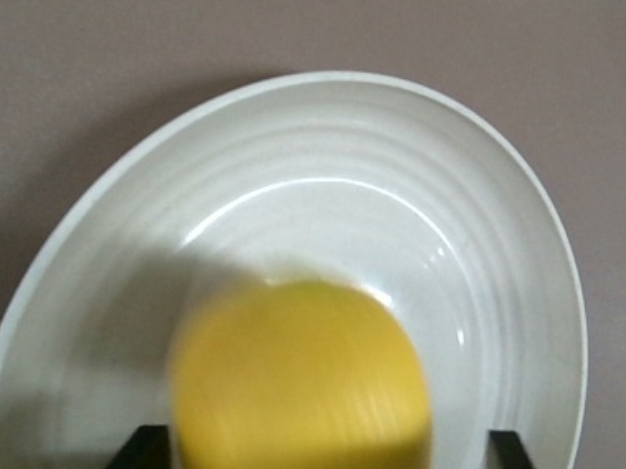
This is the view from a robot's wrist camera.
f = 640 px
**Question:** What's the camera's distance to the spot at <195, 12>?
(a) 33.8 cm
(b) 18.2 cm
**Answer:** (b) 18.2 cm

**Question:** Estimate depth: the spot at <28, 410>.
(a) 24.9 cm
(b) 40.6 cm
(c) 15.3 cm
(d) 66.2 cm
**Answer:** (c) 15.3 cm

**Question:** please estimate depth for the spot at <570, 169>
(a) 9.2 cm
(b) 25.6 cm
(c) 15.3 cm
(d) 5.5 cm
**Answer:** (b) 25.6 cm

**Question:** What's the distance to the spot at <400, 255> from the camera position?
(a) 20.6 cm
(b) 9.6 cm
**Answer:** (a) 20.6 cm

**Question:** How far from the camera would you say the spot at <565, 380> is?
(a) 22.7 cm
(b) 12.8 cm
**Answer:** (a) 22.7 cm

